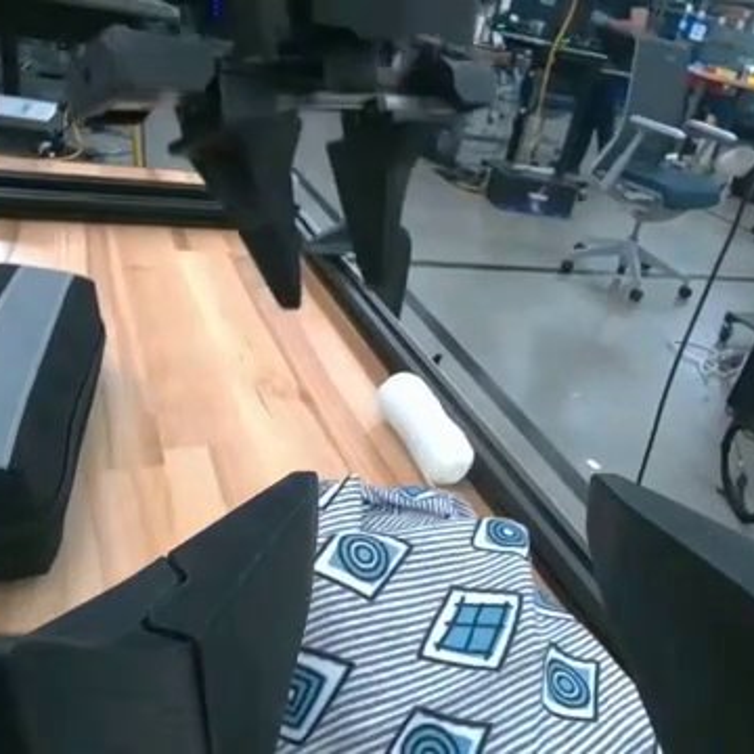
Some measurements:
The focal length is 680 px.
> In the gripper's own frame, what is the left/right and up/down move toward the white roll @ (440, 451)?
1.1cm right; 10.4cm down.
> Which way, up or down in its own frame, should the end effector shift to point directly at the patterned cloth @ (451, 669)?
Down.
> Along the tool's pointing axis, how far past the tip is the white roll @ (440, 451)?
22.5cm.
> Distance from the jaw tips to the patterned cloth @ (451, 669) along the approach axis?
1.0cm forward.
